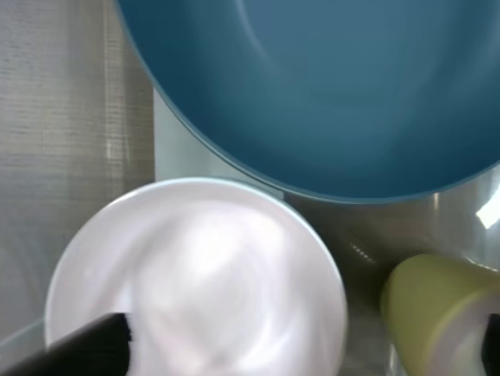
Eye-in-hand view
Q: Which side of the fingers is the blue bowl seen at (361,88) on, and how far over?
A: right: 1.2 in
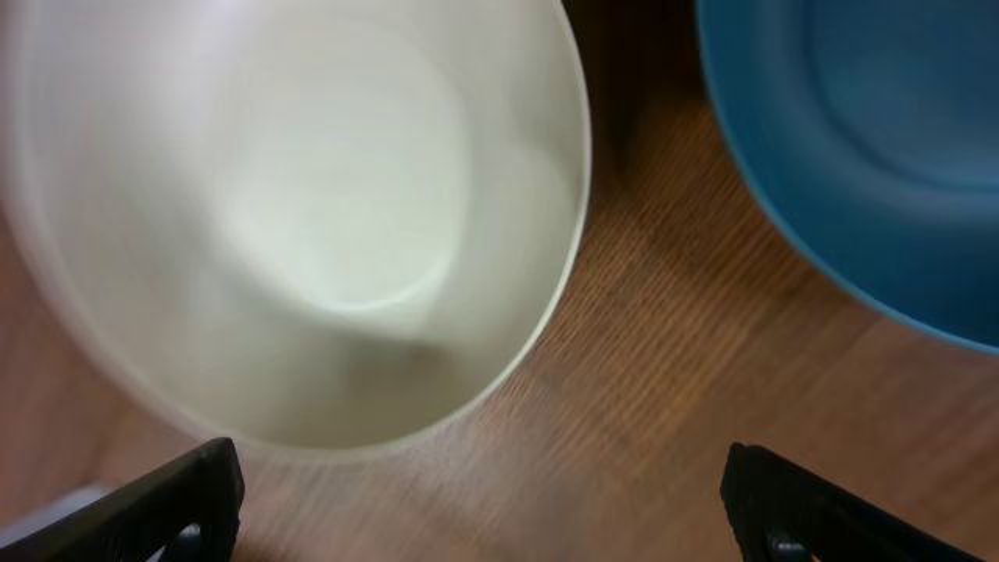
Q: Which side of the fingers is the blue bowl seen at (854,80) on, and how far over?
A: right: 4.6 in
